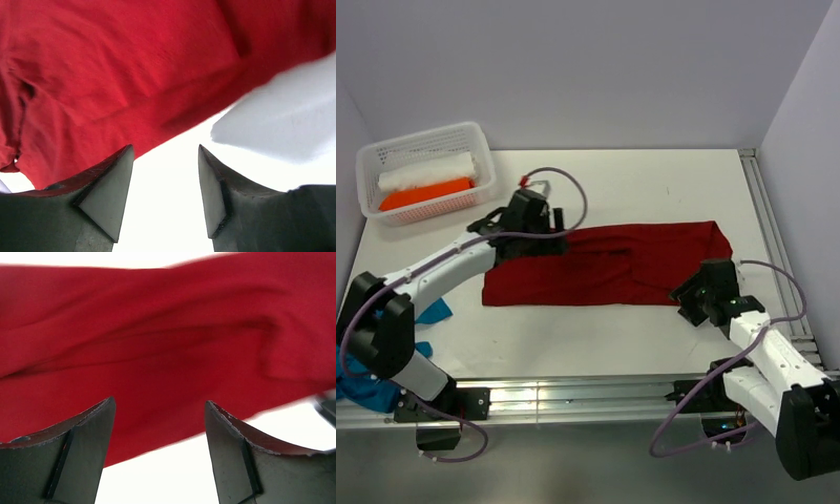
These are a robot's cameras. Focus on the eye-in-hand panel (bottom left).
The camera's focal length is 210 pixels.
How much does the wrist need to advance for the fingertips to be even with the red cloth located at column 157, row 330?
4.7 inches.
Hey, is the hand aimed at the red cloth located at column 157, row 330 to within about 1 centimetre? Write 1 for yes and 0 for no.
0
